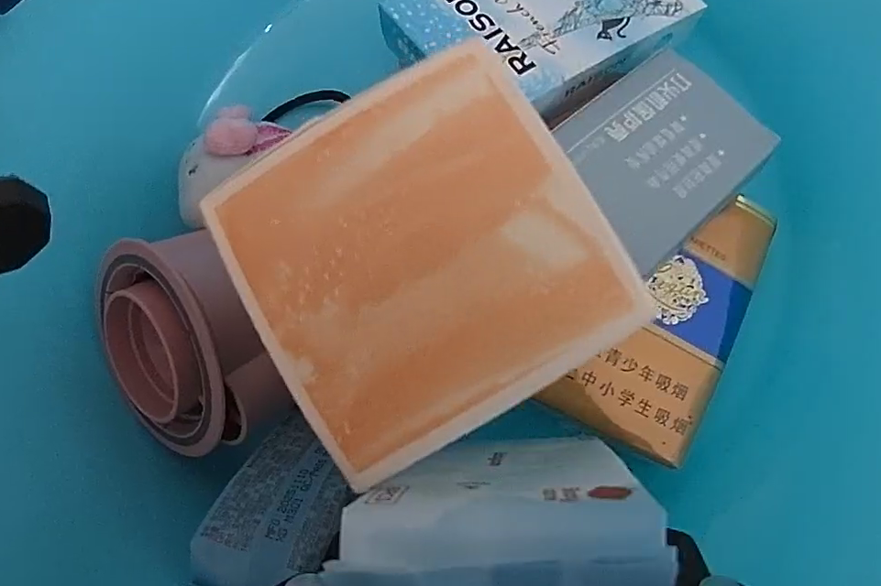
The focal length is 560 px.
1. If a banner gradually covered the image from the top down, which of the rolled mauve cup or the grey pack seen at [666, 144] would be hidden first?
The grey pack.
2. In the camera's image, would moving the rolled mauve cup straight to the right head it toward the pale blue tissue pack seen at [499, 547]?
Yes.
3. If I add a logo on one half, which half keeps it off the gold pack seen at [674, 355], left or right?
Left.
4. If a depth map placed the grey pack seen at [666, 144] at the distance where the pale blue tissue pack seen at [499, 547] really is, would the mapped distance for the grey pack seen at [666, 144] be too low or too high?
Too low.
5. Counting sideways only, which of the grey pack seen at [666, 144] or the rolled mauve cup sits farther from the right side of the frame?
The rolled mauve cup.
